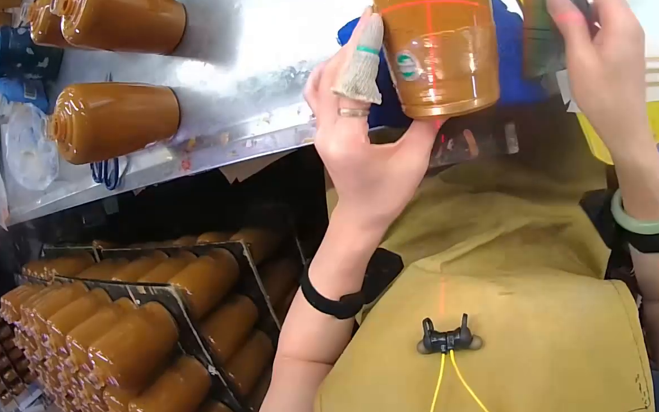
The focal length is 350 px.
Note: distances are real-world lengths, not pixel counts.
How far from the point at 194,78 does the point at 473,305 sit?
0.401 m

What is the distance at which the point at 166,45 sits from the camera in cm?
37.9

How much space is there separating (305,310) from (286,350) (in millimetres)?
61

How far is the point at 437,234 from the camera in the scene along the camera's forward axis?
38.1 cm

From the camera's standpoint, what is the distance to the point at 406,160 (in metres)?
0.238

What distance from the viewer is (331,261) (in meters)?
0.304

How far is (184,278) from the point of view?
1.931 feet

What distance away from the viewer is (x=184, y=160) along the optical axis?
42.7 centimetres

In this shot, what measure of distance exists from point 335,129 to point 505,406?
0.648 ft

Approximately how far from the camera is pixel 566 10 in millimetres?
173

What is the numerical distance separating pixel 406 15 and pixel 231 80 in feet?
0.840

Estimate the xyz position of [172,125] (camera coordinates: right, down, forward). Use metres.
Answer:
(-0.207, -0.093, 0.406)

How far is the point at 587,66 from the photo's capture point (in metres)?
0.162

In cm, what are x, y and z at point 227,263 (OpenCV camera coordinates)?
(-20.7, 11.7, 66.3)

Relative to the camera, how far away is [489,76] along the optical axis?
208 millimetres

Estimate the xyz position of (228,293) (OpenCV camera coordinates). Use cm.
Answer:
(-21.3, 18.0, 67.4)
